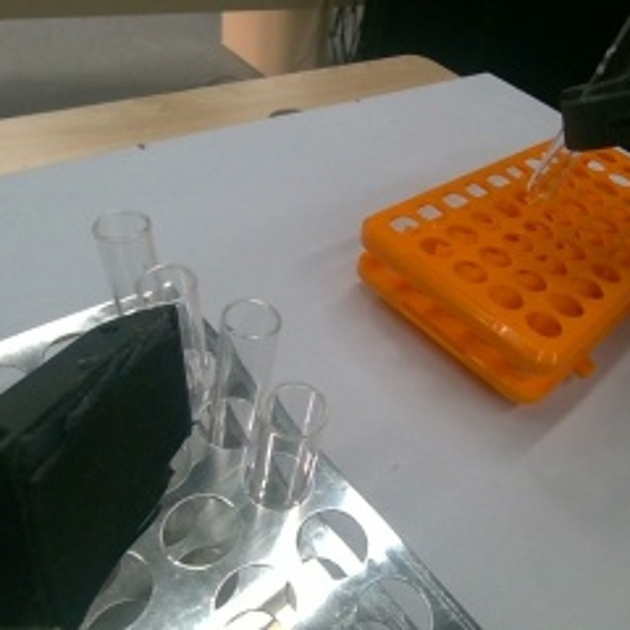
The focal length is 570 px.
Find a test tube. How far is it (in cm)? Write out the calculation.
Location: (122, 229)
Opposite edges: (102, 267), (153, 252)
Span in the image = sqrt((153 - 102)^2 + (267 - 252)^2) = 53 px
Physical span: about 1.5 cm
Depth = focal length * physical span / span in the image = 570 * 1.5 / 53 = 16.1 cm
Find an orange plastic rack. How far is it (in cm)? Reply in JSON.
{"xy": [513, 274], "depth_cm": 28.9}
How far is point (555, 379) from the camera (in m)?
0.28
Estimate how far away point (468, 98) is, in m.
0.57
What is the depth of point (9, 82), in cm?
164.0
